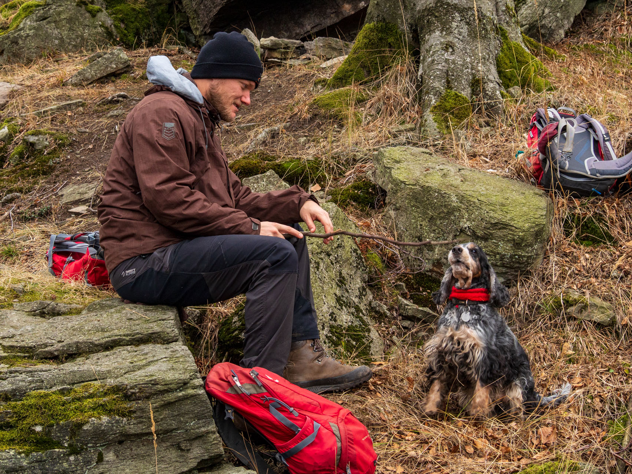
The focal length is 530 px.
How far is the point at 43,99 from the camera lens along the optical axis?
877 centimetres

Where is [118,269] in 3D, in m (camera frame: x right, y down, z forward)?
(-1.22, 0.20, 3.29)

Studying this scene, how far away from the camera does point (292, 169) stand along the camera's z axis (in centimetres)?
628

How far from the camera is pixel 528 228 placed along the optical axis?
478 centimetres

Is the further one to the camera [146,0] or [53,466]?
[146,0]

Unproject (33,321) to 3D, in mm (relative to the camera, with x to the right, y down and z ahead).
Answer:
(-1739, 518, 3272)

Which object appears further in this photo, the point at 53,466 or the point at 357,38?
the point at 357,38

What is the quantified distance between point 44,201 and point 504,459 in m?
6.16

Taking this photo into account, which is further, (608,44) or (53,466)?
(608,44)

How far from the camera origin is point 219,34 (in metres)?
3.38

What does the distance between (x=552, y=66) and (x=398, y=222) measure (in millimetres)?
4093

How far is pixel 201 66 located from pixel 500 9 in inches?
211

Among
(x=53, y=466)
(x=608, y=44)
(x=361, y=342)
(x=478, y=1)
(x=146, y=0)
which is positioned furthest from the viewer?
(x=146, y=0)

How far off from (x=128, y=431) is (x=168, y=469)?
0.29m

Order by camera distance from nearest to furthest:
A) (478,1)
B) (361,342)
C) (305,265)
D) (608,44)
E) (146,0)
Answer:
(305,265), (361,342), (478,1), (608,44), (146,0)

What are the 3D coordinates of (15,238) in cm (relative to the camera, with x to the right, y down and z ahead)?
(-340, 1, 602)

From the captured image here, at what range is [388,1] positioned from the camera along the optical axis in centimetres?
745

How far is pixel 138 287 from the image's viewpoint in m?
3.29

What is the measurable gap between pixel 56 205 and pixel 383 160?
4153 millimetres

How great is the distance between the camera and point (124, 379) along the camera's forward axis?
2579 millimetres

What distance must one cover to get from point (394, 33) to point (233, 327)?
511 centimetres

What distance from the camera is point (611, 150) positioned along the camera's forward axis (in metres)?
5.39

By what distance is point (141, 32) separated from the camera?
1092 cm
